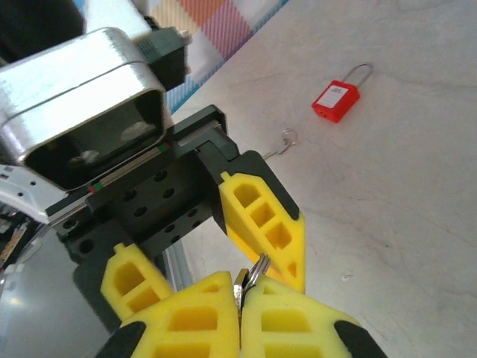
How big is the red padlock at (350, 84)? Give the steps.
Real size ≈ 9.7 cm
Endpoints: (321, 117), (369, 63)
Size in pixels = √((369 - 321)² + (117 - 63)²) = 72 px
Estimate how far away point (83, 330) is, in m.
0.470
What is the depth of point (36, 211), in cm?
35.0
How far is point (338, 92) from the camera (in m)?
0.359
